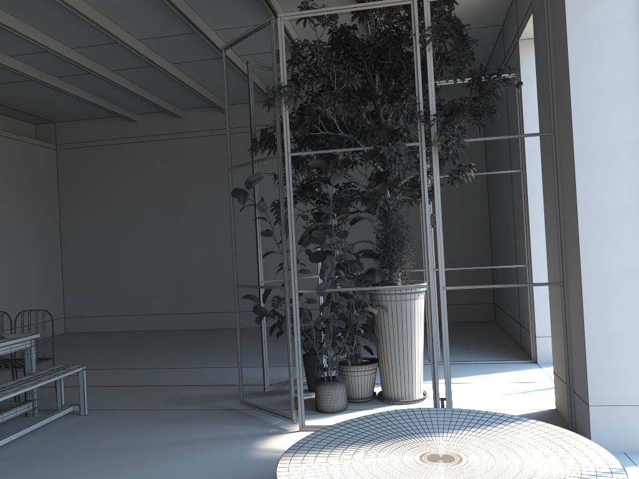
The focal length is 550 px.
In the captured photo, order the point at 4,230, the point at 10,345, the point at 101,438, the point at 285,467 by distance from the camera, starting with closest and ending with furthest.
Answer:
the point at 285,467 → the point at 101,438 → the point at 10,345 → the point at 4,230

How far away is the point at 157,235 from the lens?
36.0 feet

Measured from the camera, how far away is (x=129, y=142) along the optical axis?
11095mm

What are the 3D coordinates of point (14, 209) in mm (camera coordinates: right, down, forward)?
(-5562, -540, 10077)

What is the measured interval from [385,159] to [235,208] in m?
6.45

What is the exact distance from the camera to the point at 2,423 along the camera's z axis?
515 cm

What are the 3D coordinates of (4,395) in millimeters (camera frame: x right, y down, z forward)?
(-2426, 1200, 4265)

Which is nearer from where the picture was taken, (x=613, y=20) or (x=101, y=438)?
(x=613, y=20)

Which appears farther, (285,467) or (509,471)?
(285,467)

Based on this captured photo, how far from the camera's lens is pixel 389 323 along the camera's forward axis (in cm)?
510

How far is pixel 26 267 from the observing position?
10.3m

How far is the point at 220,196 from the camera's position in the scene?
1076 cm

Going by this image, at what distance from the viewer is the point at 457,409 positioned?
3.61 meters

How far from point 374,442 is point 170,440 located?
6.76 ft

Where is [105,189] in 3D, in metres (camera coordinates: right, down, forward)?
(-4.33, -1.00, 11.18)

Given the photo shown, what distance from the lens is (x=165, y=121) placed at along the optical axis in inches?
432

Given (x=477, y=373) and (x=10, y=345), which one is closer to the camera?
(x=10, y=345)

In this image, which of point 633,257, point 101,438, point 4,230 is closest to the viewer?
point 633,257

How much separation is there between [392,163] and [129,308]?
26.8 feet

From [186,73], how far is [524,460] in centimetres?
770

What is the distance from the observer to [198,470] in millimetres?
3790

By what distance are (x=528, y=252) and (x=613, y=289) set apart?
2.81m

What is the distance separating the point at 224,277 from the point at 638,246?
26.6 ft
